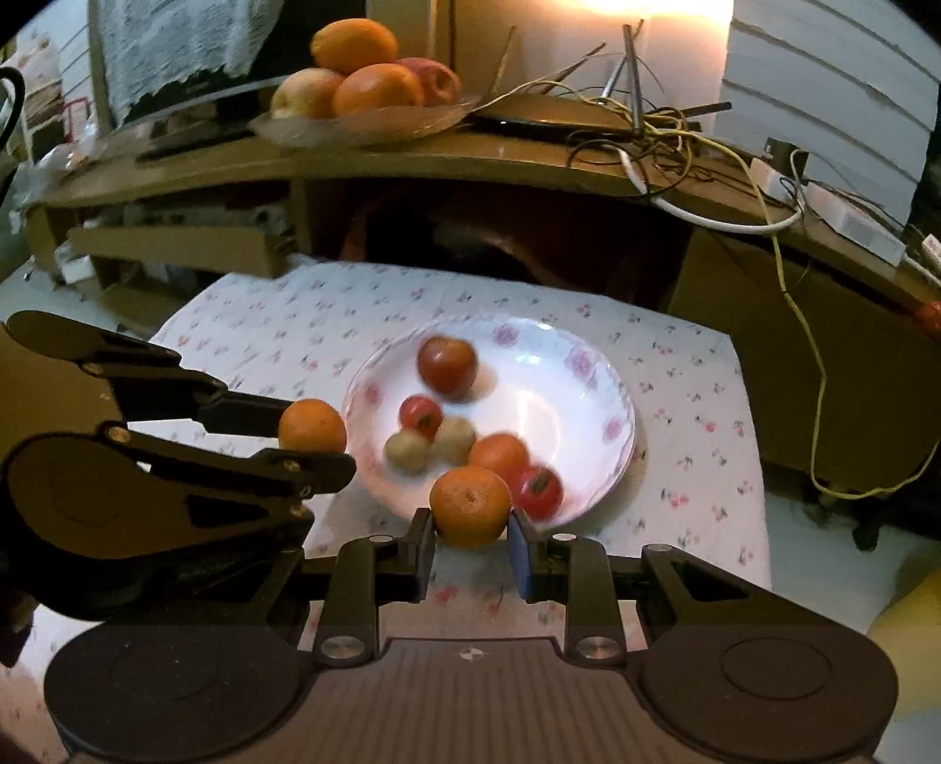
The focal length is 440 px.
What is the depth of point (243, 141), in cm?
46.3
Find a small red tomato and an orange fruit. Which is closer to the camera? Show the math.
Small red tomato: pixel (419, 415), depth: about 25.9 cm
Orange fruit: pixel (469, 499), depth: about 14.3 cm
Compare the depths: 14.3 < 25.9
Closer: orange fruit
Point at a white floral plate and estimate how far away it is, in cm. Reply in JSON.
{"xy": [544, 385], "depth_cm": 30.6}
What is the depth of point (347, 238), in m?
0.46
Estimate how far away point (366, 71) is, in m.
0.29
